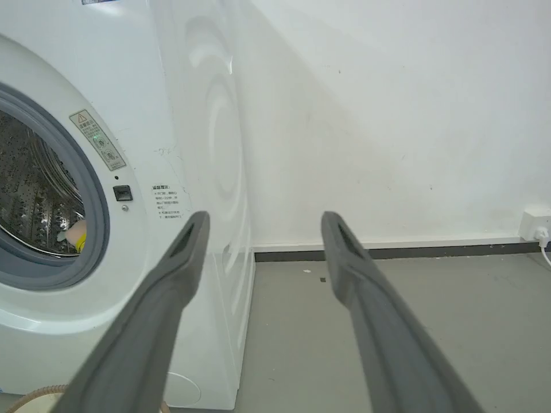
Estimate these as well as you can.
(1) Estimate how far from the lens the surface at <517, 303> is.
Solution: 77.4 centimetres
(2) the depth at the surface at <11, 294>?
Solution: 46.7 centimetres
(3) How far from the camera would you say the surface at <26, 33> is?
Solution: 27.8 centimetres
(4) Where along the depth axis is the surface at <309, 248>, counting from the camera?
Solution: 96.8 centimetres
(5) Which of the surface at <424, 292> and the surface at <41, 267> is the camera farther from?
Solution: the surface at <424, 292>
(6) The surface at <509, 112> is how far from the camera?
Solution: 78.6 centimetres
